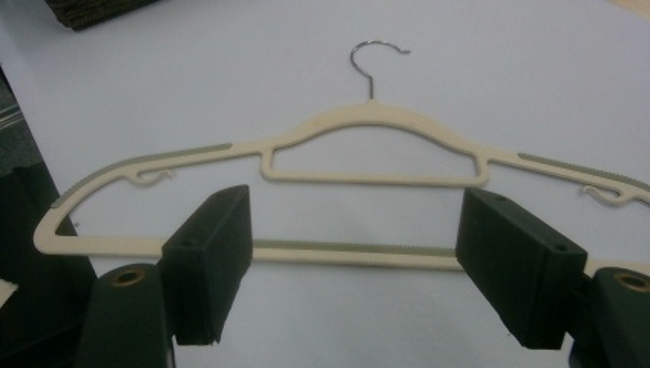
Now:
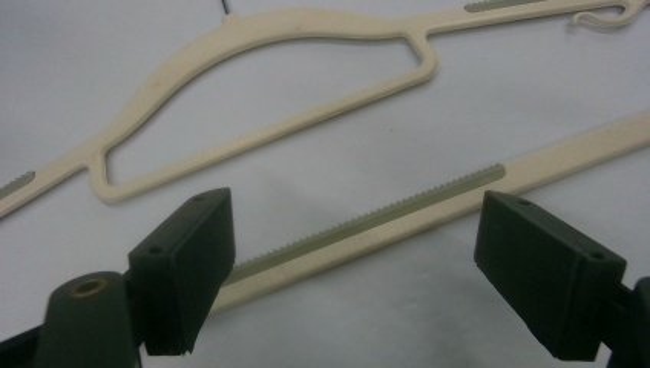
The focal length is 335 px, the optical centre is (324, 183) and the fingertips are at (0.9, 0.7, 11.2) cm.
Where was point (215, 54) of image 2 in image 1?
[356, 119]
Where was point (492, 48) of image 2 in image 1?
[526, 185]
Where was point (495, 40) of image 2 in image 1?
[530, 181]
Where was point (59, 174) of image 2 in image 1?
[244, 150]
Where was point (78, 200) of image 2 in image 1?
[249, 170]
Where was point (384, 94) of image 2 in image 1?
[448, 184]
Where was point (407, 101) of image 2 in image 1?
[460, 195]
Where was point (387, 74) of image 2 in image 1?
[454, 174]
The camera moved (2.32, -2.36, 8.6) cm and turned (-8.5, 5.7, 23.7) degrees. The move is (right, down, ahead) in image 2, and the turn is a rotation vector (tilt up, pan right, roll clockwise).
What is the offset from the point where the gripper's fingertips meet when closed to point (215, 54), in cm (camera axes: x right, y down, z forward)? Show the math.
Match in image 1: (356, 119)
Lens distortion: small
Without the rotation = (356, 119) rotated by (8.5, -5.7, -23.7) degrees = (284, 66)
Parallax in x = 284 - 215 = 69 px
Pixels from centre = 284 - 324 = -40 px
Depth = (focal length · move right - pixels from centre · move ahead) / parallax = (335 · 2.32 - (-40) · 8.6) / 69 = (777.2 - (-344)) / 69 = 1121.2 / 69 = 16.2 cm
Right of the camera = (x - centre x) · depth / focal length = (215 - 324) · 16.2 / 335 = -5.3 cm
Down from the camera = (y - centre y) · depth / focal length = (54 - 183) · 16.2 / 335 = -6.2 cm
Offset = (right, down, depth) - fingertips = (-5.3, -6.2, 16.2) - (0.9, 0.7, 11.2) = (-6.2, -6.9, 5.0) cm
Would the fingertips close on that exact spot? no
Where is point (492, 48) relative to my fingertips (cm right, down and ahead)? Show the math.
Match in image 1: (526, 185)
Lens distortion: small
Without the rotation = (526, 185) rotated by (8.5, -5.7, -23.7) degrees = (463, 64)
Parallax in x = 463 - 492 = -29 px
Pixels from centre = 463 - 324 = 139 px
Depth = (focal length · move right - pixels from centre · move ahead) / parallax = (335 · 2.32 - 139 · 8.6) / (-29) = (777.2 - 1195.4) / (-29) = -418.2 / (-29) = 14.4 cm
Right of the camera = (x - centre x) · depth / focal length = (492 - 324) · 14.4 / 335 = 7.2 cm
Down from the camera = (y - centre y) · depth / focal length = (48 - 183) · 14.4 / 335 = -5.8 cm
Offset = (right, down, depth) - fingertips = (7.2, -5.8, 14.4) - (0.9, 0.7, 11.2) = (6.3, -6.5, 3.2) cm
Would the fingertips close on that exact spot? no
